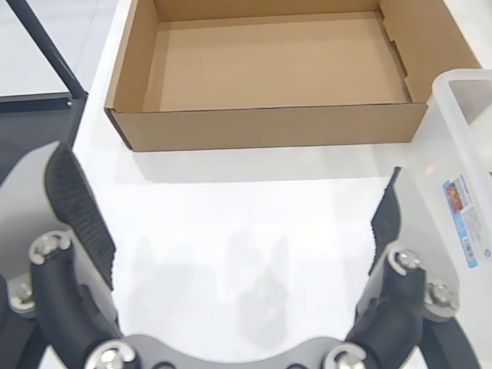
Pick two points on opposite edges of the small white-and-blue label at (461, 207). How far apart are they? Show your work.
Physical size ≈ 5.1 cm
Edges: (452, 180), (478, 257)
Apparent size = √((478 - 452)² + (257 - 180)²) = 81 px
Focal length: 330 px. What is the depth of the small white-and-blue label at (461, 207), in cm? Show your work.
Depth = focal length × physical size / apparent size = 330 × 5.1 / 81 = 20.8 cm
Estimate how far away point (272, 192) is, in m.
0.29
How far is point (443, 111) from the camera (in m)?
0.22
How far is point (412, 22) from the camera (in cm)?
34.3
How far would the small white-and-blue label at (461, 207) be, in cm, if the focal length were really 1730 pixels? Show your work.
Depth = focal length × physical size / apparent size = 1730 × 5.1 / 81 = 108.9 cm
